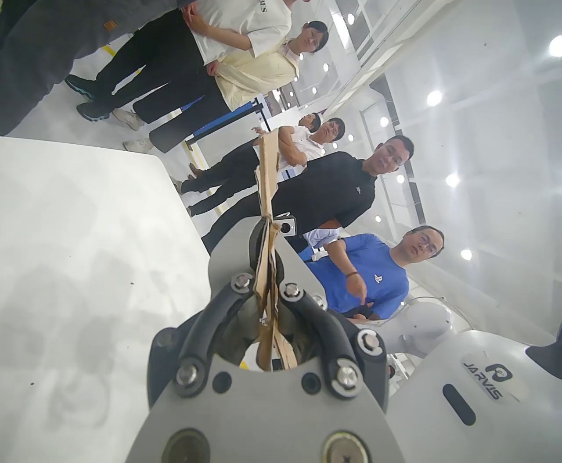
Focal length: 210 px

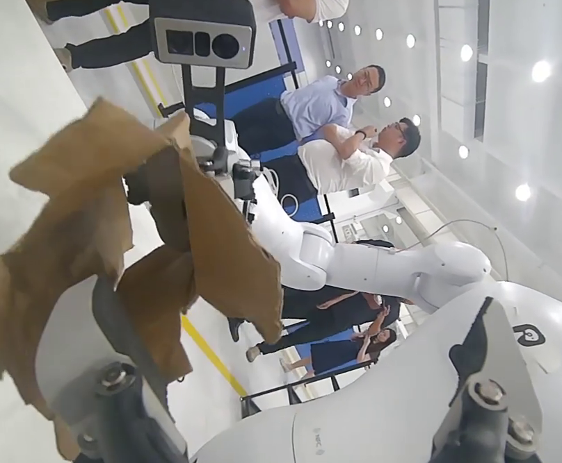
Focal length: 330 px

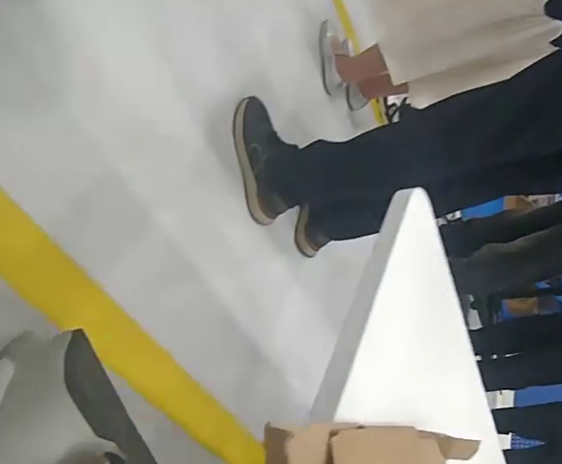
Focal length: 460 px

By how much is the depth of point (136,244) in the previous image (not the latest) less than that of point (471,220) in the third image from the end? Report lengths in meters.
2.564 m

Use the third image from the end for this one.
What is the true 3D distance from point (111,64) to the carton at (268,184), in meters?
about 1.776 m

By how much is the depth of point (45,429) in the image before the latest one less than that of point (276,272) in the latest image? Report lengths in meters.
0.933 m

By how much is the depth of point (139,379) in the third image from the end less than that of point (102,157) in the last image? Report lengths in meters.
0.574 m

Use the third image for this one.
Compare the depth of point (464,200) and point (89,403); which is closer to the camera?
point (89,403)

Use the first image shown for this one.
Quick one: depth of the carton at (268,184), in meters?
about 0.137 m

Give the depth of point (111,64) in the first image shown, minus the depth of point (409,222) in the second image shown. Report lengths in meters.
-4.188 m

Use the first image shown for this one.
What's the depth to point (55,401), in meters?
about 0.193 m

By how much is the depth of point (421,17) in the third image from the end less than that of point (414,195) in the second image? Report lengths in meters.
3.343 m

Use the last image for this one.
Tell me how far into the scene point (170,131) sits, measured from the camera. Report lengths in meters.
about 1.020 m

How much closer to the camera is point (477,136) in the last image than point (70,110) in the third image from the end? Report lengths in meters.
0.170 m

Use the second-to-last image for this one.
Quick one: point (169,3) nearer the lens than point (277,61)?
yes

